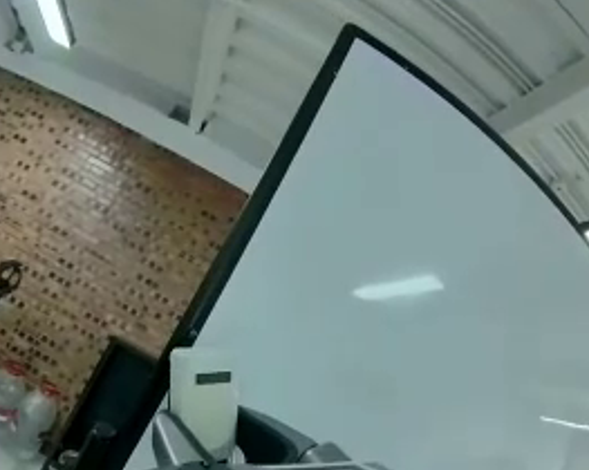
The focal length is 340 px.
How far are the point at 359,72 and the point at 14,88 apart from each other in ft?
10.24

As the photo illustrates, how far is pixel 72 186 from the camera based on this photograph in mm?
2198

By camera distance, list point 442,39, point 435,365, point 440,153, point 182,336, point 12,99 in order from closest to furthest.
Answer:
point 182,336, point 435,365, point 440,153, point 442,39, point 12,99

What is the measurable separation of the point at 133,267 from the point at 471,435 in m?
2.32

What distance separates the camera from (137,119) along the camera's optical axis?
252.2cm

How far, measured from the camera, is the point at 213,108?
8.920 ft

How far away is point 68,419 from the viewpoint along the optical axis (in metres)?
1.57

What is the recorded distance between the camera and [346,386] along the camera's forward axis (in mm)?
334

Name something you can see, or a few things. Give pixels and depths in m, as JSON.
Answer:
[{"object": "eraser", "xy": [204, 406], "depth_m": 0.231}]

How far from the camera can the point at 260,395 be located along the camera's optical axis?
0.30 metres

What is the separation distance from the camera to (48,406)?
1580mm

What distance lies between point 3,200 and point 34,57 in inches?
54.50

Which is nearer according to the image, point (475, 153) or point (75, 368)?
point (475, 153)

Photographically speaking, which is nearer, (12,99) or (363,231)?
(363,231)

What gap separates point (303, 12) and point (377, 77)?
1.59 meters

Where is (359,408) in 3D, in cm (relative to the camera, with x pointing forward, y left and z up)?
(33.3, -7.5, -17.8)

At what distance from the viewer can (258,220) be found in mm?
344

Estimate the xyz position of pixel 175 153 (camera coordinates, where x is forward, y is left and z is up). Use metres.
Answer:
(2.592, 0.921, 0.677)
